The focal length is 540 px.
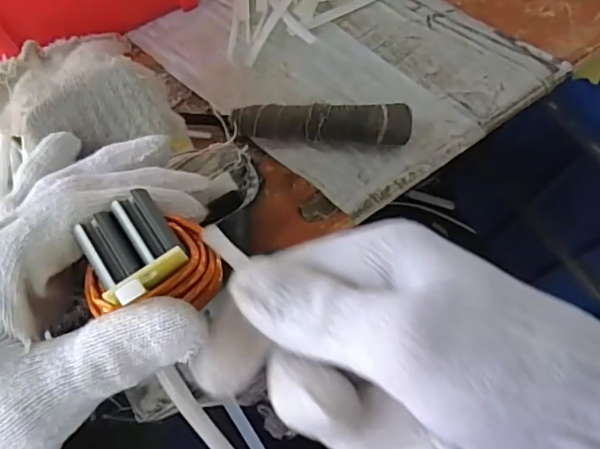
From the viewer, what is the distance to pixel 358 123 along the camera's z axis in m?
0.388

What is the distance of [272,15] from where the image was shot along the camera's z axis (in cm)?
43.7

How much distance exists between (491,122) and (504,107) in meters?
0.016

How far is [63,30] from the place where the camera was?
1.351 ft

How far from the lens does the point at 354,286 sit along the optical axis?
0.194 metres

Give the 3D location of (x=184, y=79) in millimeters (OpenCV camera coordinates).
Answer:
(-92, -116, 433)

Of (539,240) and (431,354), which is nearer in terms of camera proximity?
(431,354)

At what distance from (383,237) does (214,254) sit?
0.215ft

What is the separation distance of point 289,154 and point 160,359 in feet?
0.805

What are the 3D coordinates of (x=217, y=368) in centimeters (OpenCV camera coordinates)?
(-3.1, 5.3, 20.1)

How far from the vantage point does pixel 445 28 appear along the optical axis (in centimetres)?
44.5

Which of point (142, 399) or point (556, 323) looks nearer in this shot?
point (556, 323)

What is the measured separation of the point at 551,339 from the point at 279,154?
280 mm

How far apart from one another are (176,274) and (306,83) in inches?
10.78

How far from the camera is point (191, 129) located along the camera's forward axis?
1.349 feet

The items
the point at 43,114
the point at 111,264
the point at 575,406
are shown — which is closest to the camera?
the point at 575,406

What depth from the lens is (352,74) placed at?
1.422 feet

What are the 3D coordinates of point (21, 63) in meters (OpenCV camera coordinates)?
(-0.177, -0.103, 0.345)

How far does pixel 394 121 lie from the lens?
388 millimetres

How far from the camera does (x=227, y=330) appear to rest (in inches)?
8.00

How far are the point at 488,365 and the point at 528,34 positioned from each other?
37.3cm

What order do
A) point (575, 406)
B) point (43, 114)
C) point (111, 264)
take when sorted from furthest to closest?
point (43, 114) → point (111, 264) → point (575, 406)

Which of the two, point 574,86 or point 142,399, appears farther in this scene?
point 574,86
